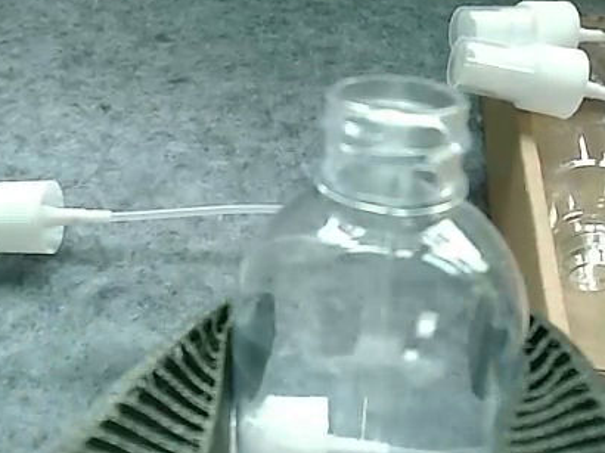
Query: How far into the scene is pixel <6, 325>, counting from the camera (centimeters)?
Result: Around 20.7 cm.
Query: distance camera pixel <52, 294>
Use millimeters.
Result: Around 214 mm.
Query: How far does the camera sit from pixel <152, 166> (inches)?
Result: Around 9.8 in.
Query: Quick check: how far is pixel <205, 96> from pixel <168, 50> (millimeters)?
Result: Around 32 mm.
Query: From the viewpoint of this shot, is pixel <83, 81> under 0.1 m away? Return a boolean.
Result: False
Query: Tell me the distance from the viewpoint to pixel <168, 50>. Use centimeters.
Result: Around 28.6 cm.
